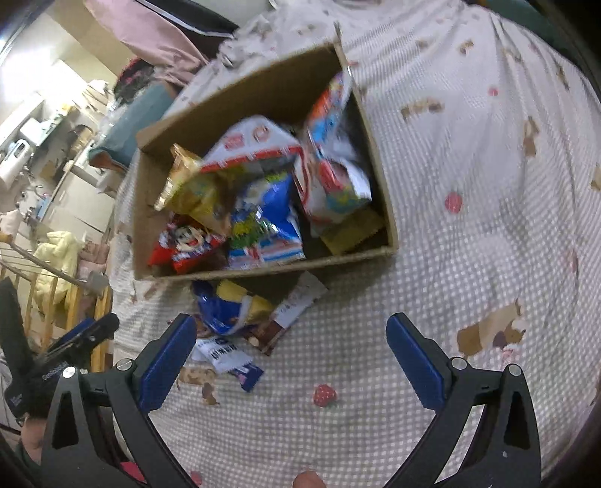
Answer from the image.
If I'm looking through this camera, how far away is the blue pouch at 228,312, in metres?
0.194 m

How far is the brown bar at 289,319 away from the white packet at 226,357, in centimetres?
7.5 cm

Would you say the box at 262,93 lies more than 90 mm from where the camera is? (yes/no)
yes

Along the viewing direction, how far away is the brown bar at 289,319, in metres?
0.204 m

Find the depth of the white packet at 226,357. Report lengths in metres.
0.204 m

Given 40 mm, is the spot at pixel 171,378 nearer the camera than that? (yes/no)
no

